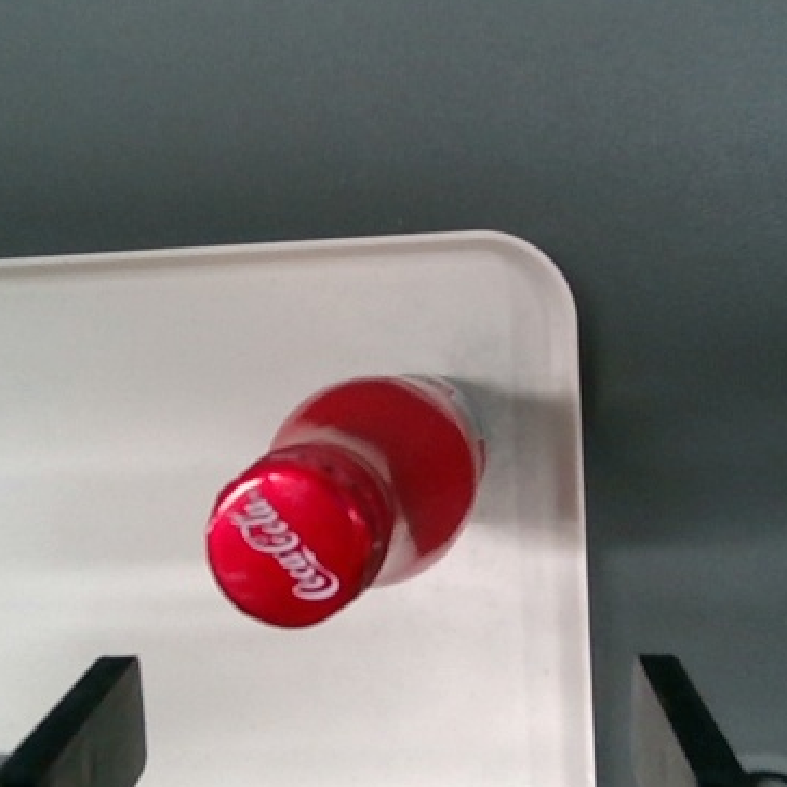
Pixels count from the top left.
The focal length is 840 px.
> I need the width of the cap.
3.5 cm, roughly.
